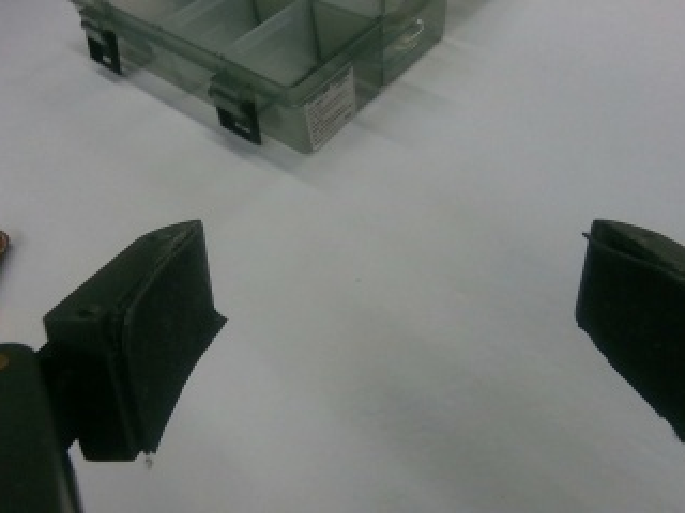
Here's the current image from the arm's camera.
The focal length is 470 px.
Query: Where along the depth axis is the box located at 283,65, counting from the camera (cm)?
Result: It's about 25.3 cm away.
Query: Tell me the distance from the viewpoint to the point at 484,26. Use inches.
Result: Around 11.2 in.
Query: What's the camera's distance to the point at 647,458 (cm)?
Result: Close to 14.0 cm.
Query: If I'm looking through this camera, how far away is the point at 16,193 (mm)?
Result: 241 mm or so.
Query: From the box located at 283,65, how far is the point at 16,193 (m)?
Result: Roughly 0.152 m.
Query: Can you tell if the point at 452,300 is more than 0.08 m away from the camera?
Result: Yes
